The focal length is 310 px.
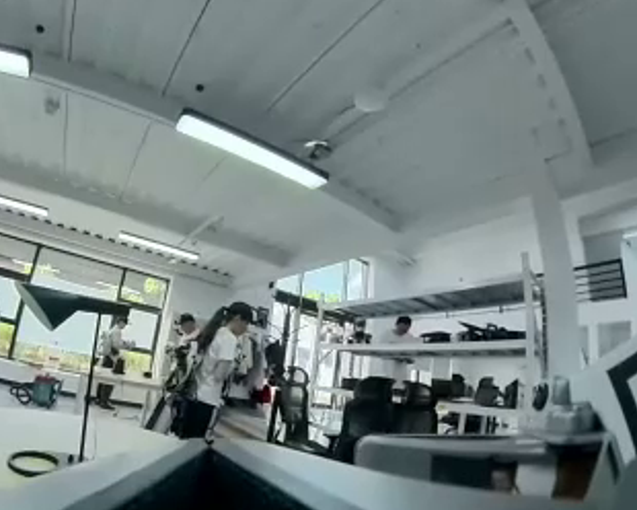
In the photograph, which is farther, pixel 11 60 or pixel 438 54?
pixel 438 54

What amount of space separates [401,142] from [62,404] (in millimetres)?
4789

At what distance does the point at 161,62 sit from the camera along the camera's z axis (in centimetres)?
156.8

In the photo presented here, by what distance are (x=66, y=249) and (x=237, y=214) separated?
9.359 feet

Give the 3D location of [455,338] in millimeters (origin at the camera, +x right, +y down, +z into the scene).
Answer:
(983, 559, 2249)

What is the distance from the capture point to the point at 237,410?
193.10 inches

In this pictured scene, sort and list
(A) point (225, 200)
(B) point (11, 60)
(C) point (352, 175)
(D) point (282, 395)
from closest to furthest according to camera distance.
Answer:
(B) point (11, 60)
(D) point (282, 395)
(C) point (352, 175)
(A) point (225, 200)

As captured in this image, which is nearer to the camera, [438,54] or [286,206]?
[438,54]

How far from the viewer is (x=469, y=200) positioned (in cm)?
295.7

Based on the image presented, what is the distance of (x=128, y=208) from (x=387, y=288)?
6.150 meters

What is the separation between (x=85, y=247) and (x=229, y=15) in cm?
413.0

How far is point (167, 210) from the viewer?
10.984 feet

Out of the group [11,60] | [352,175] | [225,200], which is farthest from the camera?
[225,200]

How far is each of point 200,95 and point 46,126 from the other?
4.849ft

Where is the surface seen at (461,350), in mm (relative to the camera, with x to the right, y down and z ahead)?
(1017, 632, 2199)

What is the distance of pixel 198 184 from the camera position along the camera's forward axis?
2.867 meters

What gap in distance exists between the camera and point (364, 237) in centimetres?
363.7

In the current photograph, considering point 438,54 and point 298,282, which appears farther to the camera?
point 298,282

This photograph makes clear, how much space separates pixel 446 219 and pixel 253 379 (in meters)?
4.039

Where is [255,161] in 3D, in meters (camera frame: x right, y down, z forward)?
(-0.386, -0.625, 2.014)

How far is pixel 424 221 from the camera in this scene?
3200 mm

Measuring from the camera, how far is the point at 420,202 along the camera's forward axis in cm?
312.3

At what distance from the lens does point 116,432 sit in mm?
866
